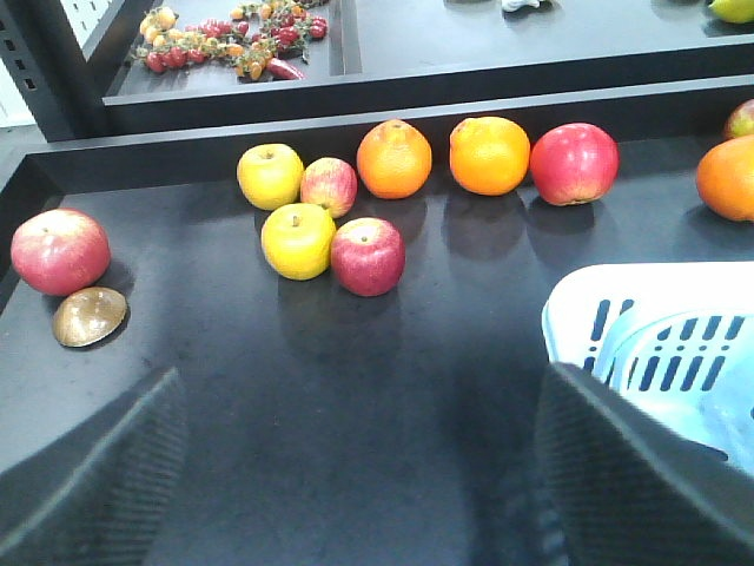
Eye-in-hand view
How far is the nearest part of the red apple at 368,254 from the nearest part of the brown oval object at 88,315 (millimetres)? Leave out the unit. 218
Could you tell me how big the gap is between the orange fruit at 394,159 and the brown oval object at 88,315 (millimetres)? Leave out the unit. 294
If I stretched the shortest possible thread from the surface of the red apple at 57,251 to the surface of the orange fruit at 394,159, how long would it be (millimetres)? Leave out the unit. 289
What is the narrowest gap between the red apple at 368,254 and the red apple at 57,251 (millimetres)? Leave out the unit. 247
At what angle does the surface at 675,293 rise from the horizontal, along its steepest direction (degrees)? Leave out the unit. 67
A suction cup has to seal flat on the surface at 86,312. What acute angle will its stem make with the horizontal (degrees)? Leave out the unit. 65
